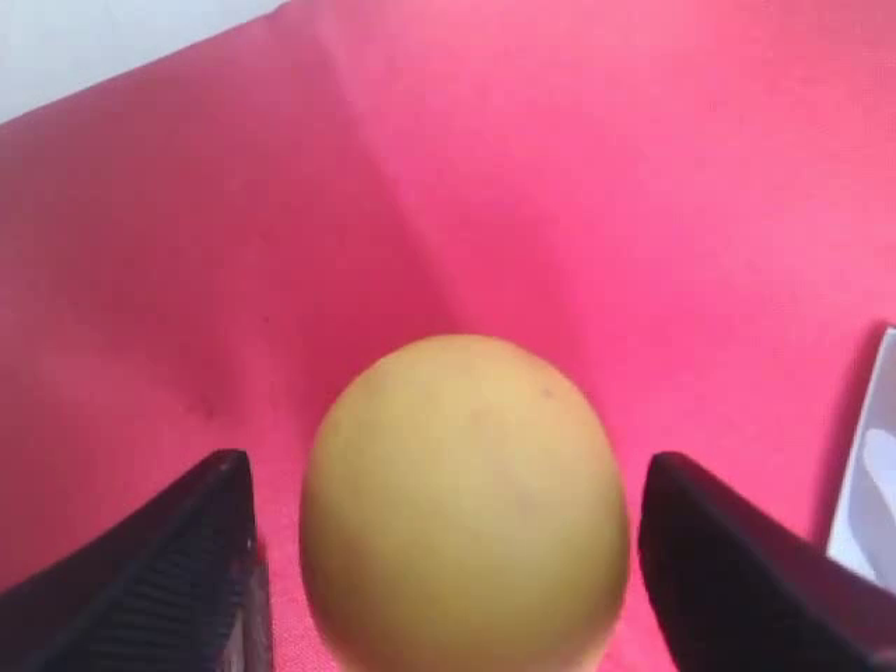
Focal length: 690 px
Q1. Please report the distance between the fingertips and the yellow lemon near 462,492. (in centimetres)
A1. 2.4

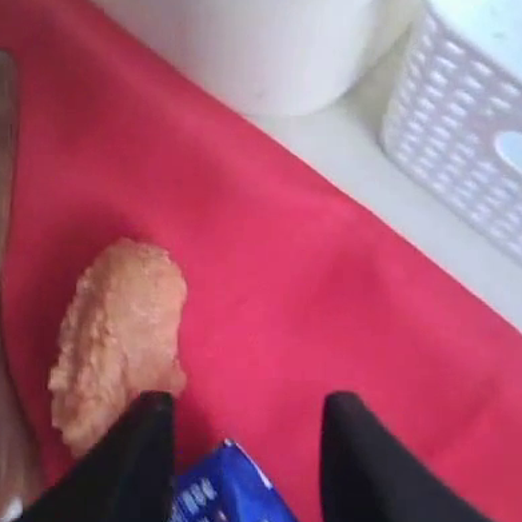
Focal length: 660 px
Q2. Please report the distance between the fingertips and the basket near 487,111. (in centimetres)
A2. 12.5

